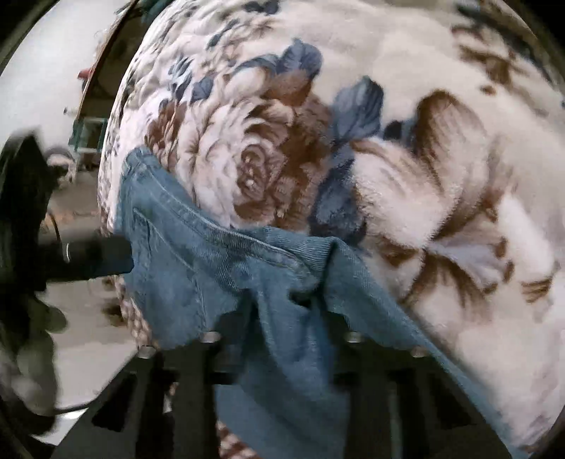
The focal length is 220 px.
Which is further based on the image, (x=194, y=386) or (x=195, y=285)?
(x=195, y=285)

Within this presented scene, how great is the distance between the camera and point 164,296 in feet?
0.654

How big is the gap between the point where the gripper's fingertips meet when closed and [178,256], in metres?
0.105

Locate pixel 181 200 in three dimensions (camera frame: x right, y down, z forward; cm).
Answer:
(-8.9, -3.6, 17.9)

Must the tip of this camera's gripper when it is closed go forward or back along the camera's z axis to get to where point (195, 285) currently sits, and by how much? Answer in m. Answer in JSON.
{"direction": "forward", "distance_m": 0.037}

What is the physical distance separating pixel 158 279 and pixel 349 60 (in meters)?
0.258

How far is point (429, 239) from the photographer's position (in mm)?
86

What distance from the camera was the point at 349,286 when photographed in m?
0.104

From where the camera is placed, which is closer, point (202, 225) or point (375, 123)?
point (375, 123)

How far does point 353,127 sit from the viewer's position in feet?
0.343

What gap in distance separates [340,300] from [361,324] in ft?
0.056

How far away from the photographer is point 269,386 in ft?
0.395

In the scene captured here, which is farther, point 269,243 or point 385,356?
point 269,243

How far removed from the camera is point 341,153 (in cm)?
11.1

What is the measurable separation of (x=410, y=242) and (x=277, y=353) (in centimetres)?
9.5

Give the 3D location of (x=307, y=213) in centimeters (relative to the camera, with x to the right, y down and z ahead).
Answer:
(1.6, -1.6, 13.0)

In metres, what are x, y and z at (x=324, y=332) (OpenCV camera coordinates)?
(0.019, 0.040, 0.086)

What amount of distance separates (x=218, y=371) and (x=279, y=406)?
0.089 metres

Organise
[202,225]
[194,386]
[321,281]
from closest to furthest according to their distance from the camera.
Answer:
[194,386] < [321,281] < [202,225]

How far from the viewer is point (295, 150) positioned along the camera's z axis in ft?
0.422

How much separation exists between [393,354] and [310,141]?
0.120 metres

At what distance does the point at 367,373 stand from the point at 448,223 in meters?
0.076

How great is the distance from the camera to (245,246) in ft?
0.430

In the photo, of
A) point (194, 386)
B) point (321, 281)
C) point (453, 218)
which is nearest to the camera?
point (194, 386)

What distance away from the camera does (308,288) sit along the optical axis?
0.109 m

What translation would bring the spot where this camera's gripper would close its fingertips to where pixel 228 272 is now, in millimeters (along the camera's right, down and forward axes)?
(-36, -15, 12)

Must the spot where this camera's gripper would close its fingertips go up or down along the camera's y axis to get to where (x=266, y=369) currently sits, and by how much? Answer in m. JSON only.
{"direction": "down", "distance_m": 0.045}
